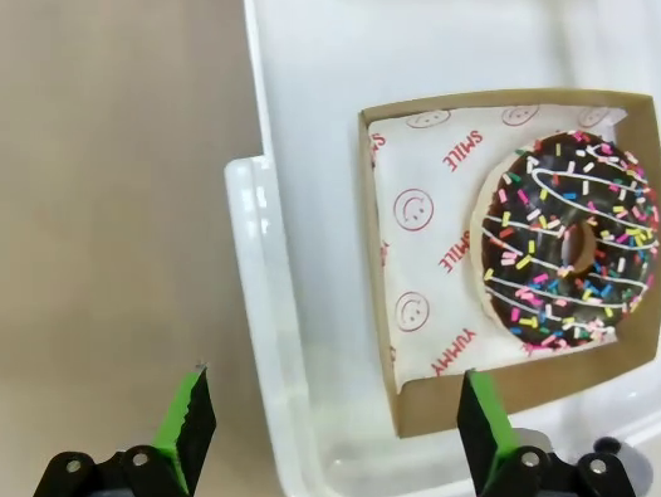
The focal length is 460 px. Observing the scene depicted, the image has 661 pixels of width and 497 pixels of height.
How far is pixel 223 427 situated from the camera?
207 millimetres

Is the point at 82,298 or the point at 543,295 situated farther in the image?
the point at 82,298

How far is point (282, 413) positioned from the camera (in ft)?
0.590

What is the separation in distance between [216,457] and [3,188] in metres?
0.171

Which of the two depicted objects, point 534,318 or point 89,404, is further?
point 89,404

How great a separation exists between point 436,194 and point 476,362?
8.2cm

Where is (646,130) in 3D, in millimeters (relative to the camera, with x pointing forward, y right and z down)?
(171, 147, -55)

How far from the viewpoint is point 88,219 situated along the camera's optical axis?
0.186 metres

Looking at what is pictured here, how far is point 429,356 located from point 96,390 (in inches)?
6.38

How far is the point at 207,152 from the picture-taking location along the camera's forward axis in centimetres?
18.7

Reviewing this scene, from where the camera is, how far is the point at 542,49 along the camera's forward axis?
0.611 ft

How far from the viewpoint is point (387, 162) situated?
0.186m

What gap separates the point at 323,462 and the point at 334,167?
133 millimetres

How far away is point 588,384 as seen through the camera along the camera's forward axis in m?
0.185

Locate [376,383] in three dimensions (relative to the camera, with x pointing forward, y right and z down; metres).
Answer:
(0.199, 0.021, 0.060)

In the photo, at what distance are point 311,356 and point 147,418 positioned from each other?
0.090 metres

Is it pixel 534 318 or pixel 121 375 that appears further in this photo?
pixel 121 375

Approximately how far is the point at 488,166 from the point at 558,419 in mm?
137

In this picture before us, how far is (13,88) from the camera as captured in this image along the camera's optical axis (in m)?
0.172

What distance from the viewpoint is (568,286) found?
0.554 feet

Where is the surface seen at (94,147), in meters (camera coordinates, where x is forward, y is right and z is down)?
(0.182, -0.105, -0.045)
